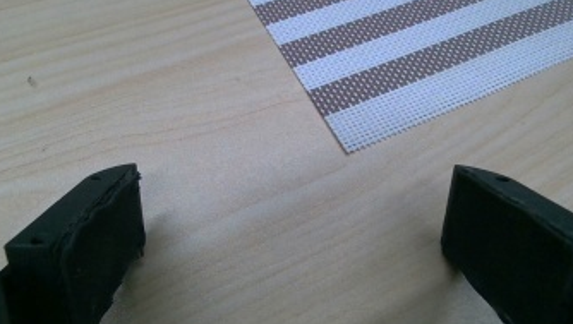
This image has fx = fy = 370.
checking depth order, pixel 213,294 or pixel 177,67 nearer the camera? Pixel 213,294
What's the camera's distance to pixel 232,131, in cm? Approximately 11.8cm
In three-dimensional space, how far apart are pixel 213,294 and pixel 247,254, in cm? Approximately 1.3cm
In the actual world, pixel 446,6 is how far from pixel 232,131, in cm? Approximately 10.0cm
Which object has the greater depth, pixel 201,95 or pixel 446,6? Pixel 446,6
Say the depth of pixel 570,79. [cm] Approximately 13.6cm
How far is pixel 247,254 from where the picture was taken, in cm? Approximately 10.0cm
